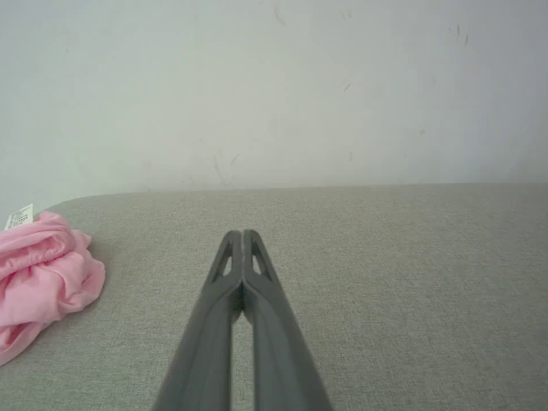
[request] the depth at the surface at (15,110) (inches)? Format: JSON
[reply] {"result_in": 18.6}
[request] Camera distance of the surface at (331,169) (inches)? Format: JSON
[reply] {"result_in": 23.0}
[request] is the surface at (77,180) more distant from the lens than the surface at (516,201)
Format: JSON
[reply] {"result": true}
[request] which of the surface at (375,375) and the surface at (401,63) does the camera see from farther away
Format: JSON
[reply] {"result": "surface at (401,63)"}
[request] Between the surface at (375,375) and the surface at (77,180), how far is it (inches)? Format: JSON
[reply] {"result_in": 25.1}
[request] What's the camera depth reading for the surface at (351,320) (inches)? Format: JSON
[reply] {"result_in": 9.4}
[request] What's the as-the-crow-flies distance from the surface at (15,110) to the surface at (516,201) (inches)? Format: JSON
[reply] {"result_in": 33.2}
